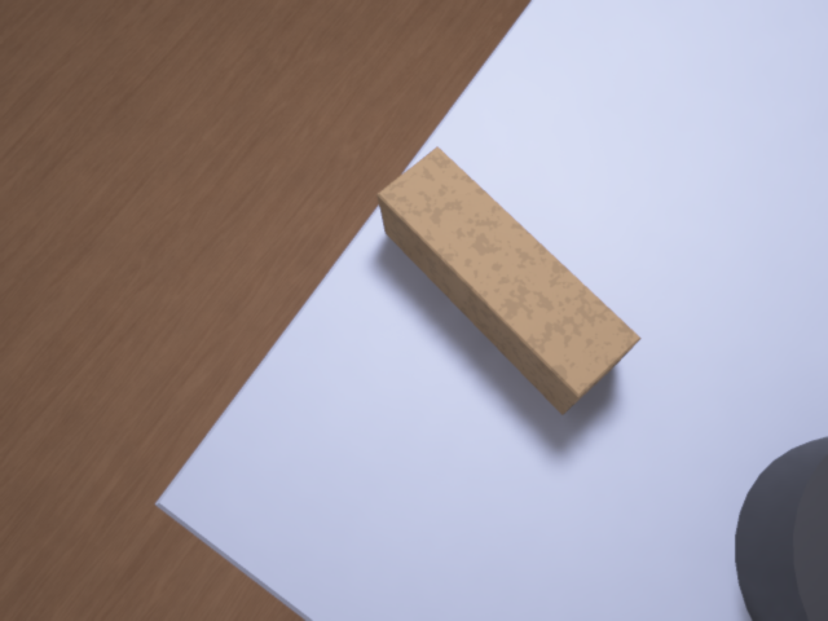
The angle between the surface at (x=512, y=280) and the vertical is 90 degrees.
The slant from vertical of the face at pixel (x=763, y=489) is 0 degrees.
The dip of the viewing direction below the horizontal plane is 71 degrees.
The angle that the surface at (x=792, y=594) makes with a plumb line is 0 degrees.
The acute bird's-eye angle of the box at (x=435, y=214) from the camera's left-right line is 49 degrees.
